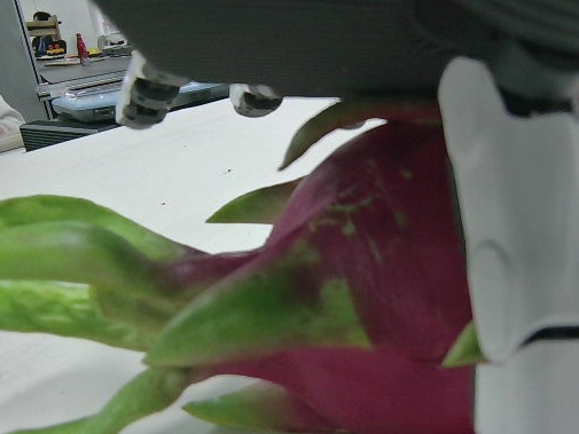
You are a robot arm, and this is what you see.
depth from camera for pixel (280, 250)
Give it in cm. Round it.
About 11 cm.
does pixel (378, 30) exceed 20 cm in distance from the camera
No.
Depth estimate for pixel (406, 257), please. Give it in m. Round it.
About 0.10 m.
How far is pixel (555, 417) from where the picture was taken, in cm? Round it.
About 7 cm.
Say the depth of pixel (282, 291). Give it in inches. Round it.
About 4 in.
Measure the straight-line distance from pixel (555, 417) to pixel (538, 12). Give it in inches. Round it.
About 2 in.
